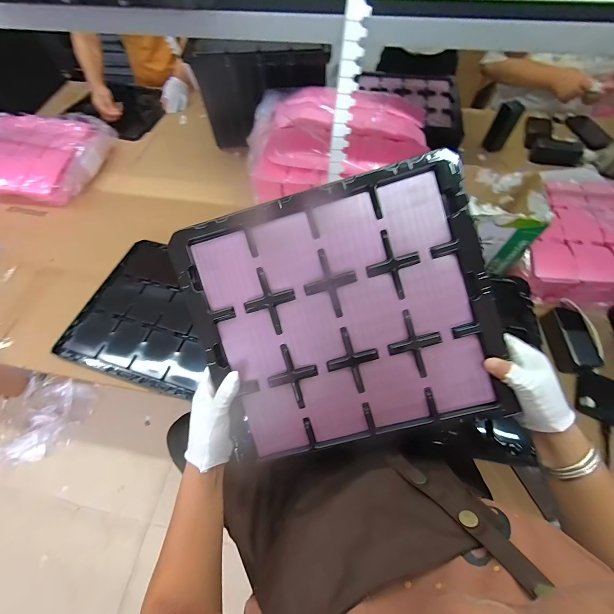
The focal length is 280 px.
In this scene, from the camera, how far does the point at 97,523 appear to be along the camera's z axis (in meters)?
1.068

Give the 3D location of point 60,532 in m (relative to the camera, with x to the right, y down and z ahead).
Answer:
(-0.911, 0.834, 1.043)

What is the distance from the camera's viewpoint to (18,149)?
85.4cm

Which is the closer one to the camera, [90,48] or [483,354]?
[483,354]

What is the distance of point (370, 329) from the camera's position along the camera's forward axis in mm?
366

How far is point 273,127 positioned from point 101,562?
1.571m

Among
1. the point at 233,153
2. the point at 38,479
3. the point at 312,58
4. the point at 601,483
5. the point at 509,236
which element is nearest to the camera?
the point at 601,483

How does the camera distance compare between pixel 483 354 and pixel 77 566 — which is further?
pixel 77 566

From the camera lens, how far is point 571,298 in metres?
0.636

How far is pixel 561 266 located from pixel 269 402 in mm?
716

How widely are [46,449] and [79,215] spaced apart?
1.026m

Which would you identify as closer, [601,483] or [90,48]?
[601,483]

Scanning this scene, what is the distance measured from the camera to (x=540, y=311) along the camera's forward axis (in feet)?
2.192

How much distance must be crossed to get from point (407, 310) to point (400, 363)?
7.0 centimetres

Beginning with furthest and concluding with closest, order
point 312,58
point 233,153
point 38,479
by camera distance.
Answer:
point 38,479, point 233,153, point 312,58

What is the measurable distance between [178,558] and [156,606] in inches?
1.91

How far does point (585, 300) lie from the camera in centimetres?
61.9

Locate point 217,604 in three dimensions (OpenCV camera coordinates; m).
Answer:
(-0.111, 0.369, 0.350)

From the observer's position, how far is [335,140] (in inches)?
18.91

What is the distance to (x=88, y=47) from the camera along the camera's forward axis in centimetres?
101.1

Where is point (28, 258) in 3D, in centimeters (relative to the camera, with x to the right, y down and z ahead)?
(-76.1, -13.3, 77.1)

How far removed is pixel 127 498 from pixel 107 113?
1.467 m

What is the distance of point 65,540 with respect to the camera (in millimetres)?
1037
